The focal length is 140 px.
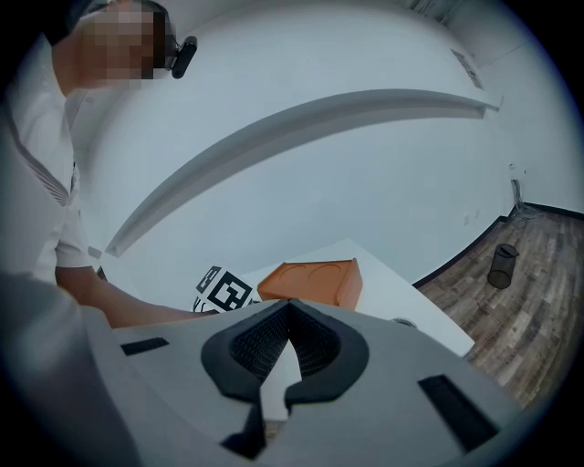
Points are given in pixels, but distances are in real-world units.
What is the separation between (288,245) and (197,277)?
0.84 metres

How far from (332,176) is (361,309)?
733 millimetres

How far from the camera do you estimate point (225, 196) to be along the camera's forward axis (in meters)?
0.84

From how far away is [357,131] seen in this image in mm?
707

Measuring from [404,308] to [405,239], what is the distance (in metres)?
0.88

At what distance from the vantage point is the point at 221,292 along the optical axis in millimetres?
182

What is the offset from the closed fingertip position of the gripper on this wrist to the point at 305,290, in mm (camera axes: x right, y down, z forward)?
(37, 76, 181)

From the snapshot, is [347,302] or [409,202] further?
[409,202]

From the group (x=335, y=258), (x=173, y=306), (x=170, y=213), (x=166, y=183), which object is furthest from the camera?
(x=173, y=306)

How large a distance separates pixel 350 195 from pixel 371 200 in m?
0.15

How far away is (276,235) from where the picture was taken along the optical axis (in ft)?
2.88

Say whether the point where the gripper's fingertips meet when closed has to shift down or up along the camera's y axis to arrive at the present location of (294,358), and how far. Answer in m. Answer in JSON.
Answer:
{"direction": "down", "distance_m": 0.179}

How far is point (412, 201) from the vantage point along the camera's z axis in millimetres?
762

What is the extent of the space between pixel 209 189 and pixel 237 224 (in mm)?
321

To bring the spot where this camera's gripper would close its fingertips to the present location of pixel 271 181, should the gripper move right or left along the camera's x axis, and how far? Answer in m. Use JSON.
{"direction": "left", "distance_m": 0.115}

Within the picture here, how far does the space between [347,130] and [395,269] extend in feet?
3.38

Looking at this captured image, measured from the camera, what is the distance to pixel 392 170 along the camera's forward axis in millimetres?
737

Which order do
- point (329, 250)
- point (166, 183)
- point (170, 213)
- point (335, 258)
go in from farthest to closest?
point (170, 213)
point (166, 183)
point (329, 250)
point (335, 258)

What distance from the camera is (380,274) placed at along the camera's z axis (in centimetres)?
32.8

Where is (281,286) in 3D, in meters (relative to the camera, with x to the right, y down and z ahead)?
(-0.025, 0.142, 0.337)

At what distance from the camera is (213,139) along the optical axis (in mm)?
615

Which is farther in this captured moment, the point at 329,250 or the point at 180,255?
the point at 180,255

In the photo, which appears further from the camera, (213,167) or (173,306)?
(173,306)

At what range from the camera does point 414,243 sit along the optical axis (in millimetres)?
823

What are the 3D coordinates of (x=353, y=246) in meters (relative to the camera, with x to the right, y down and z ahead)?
(0.261, 0.064, 0.547)

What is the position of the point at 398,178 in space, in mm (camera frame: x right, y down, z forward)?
(708, -353, 744)

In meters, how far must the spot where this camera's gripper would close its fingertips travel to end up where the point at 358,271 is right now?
0.27
